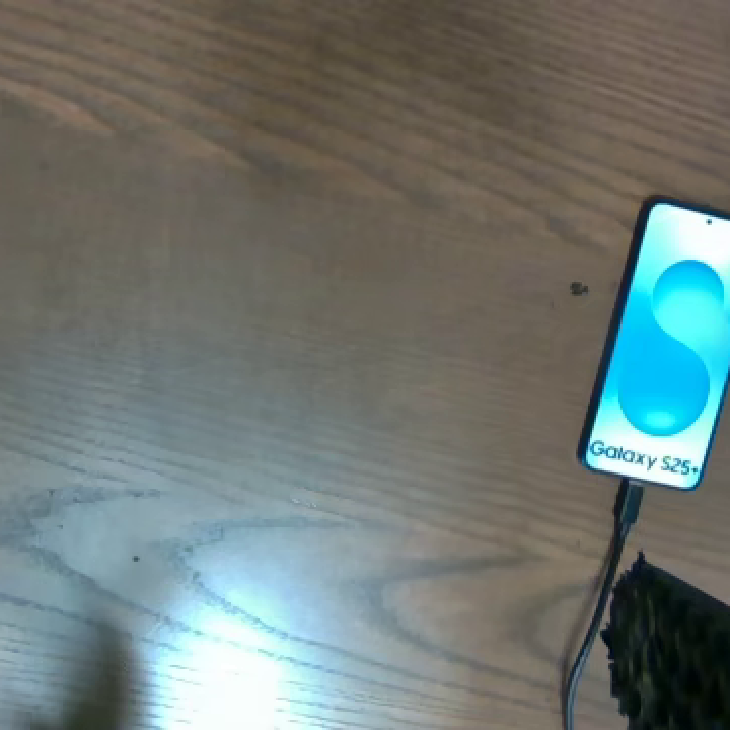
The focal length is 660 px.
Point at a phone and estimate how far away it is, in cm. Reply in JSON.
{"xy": [698, 252], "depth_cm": 37.2}
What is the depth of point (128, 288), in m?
0.354
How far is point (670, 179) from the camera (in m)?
0.376
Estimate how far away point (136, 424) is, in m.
0.361
